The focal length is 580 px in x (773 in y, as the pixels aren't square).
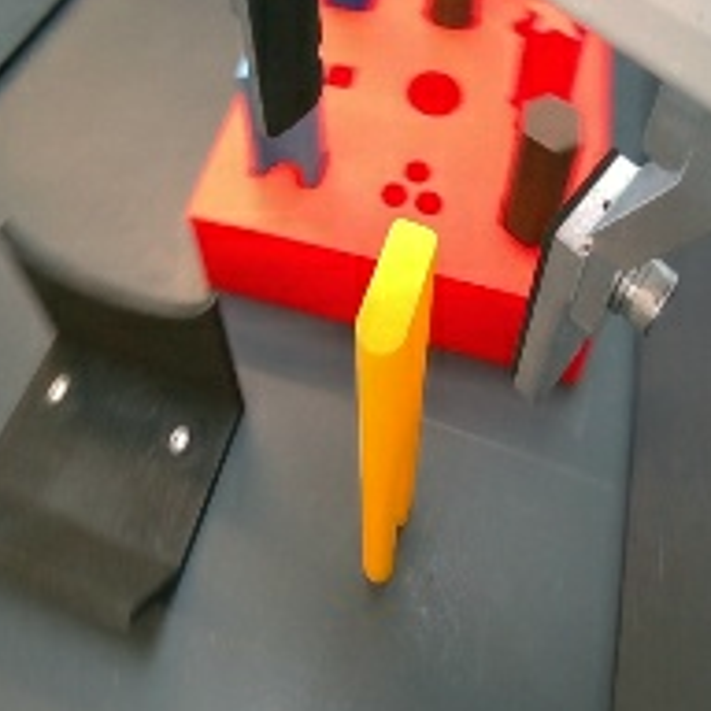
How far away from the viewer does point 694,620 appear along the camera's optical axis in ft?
0.791

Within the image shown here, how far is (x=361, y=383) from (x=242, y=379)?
173 millimetres

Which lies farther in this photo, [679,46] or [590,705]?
[590,705]

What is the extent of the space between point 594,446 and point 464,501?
7.7 cm

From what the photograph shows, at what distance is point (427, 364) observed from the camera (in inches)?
13.30

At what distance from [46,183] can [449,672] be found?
0.359m

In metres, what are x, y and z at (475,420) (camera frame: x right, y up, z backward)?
(0.067, -0.027, -0.322)

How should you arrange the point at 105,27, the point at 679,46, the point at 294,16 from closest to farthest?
1. the point at 679,46
2. the point at 294,16
3. the point at 105,27

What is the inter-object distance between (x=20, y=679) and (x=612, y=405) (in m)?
0.318

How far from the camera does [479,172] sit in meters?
0.334

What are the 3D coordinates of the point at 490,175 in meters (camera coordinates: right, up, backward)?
(0.079, 0.079, -0.333)

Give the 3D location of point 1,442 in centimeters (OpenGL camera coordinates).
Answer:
(-19.0, -3.5, -31.6)

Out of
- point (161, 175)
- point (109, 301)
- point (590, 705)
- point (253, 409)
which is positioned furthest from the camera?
point (161, 175)

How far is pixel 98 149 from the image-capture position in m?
0.423

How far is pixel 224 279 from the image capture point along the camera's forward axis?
357 mm

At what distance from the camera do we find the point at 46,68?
1.528 ft

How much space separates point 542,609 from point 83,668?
8.55 inches

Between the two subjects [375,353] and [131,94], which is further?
[131,94]

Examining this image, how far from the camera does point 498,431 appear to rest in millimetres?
319

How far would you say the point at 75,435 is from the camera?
317 mm

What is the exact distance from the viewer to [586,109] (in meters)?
0.356

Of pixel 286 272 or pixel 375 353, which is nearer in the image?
pixel 375 353

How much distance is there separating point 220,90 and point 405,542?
304 millimetres
